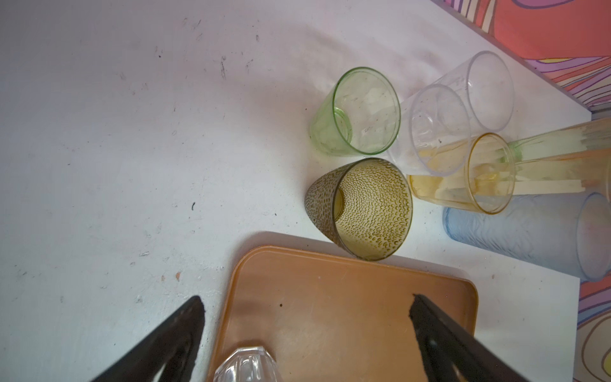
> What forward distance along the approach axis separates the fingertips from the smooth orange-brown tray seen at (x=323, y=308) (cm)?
10.6 centimeters or so.
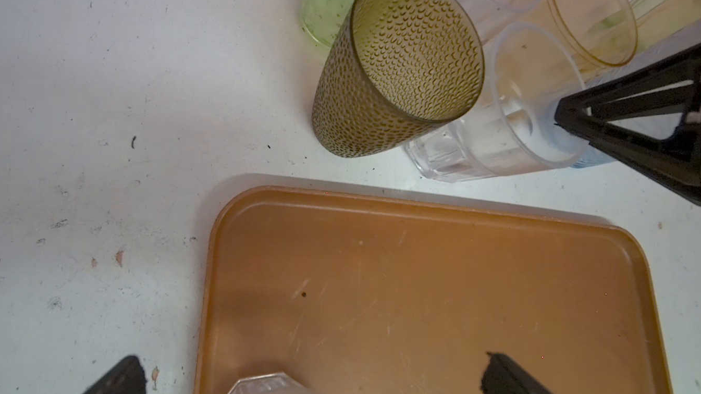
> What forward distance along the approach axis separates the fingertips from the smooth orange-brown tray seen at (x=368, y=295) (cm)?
11.5 centimeters or so.
